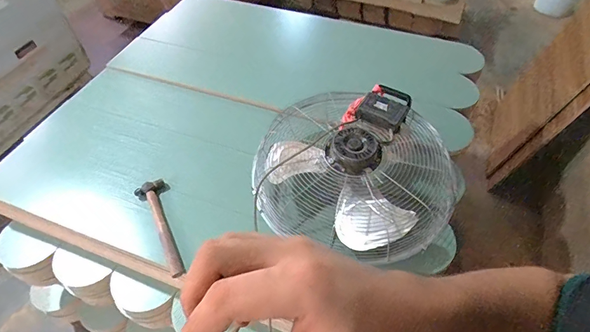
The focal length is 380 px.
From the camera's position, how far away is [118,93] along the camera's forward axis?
127.6 cm

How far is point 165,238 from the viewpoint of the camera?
0.909 meters

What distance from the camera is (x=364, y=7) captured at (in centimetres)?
236.3

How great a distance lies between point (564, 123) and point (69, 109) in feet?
5.813

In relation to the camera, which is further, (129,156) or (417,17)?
(417,17)

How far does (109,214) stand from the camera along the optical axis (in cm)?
112.1

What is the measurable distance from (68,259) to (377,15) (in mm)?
2148

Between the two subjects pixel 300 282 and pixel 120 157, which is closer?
pixel 300 282

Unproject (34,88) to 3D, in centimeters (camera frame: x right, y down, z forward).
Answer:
(-123.1, -36.8, 177.8)

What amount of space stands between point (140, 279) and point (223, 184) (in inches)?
13.15

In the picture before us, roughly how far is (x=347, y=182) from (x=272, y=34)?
1.222m

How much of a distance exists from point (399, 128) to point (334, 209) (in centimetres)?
26.4

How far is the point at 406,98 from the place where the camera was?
38.75 inches

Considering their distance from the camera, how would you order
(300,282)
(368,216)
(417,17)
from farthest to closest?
1. (417,17)
2. (368,216)
3. (300,282)

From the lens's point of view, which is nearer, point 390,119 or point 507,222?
point 390,119

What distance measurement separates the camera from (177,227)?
955mm

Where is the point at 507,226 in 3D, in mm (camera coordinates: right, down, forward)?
(820, 234, 1457)

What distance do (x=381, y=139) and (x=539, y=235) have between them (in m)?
0.945

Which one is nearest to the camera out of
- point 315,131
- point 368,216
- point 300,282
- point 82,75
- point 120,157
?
point 300,282

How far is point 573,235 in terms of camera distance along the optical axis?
4.438 ft

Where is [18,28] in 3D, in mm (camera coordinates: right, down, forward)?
(-1239, -612, 1681)

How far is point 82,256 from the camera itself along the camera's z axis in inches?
40.96

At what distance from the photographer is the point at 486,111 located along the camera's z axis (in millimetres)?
2061
